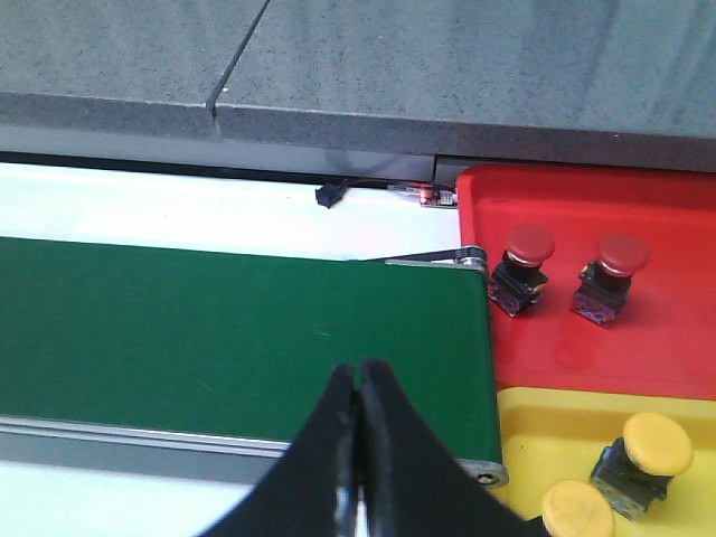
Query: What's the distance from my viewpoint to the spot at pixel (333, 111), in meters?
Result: 0.524m.
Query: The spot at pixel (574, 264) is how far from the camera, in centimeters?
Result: 51.5cm.
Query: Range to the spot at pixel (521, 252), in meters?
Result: 0.424m.
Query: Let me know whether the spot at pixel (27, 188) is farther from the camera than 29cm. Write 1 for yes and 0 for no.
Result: 1
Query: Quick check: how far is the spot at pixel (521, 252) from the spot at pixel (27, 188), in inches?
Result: 20.3in.
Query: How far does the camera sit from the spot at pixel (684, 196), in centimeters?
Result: 55.4cm.
